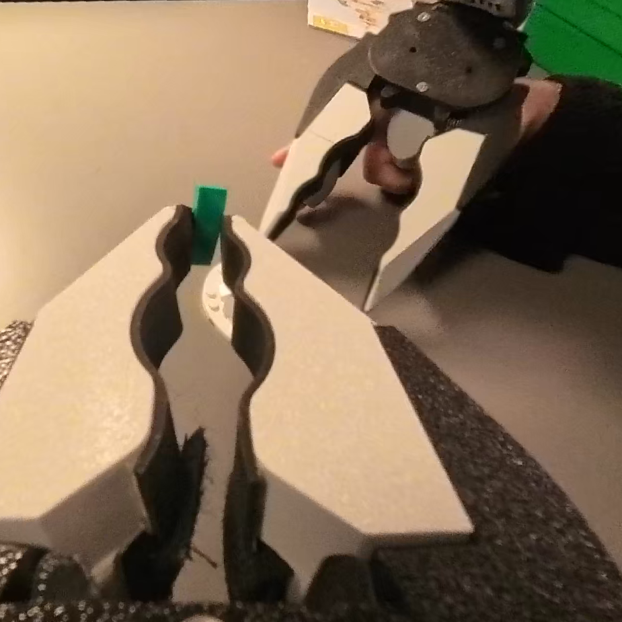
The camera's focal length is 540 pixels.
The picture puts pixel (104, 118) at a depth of 33 centimeters.
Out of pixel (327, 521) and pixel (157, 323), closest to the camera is pixel (327, 521).
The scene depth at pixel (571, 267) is 40 centimeters.
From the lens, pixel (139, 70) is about 38 centimeters away.
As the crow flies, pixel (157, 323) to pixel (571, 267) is 36 centimeters.
